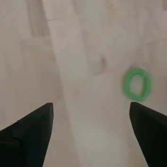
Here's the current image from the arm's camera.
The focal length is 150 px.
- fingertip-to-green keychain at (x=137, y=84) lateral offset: Right by 8.9 cm.
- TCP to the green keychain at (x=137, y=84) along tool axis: 13.7 cm.
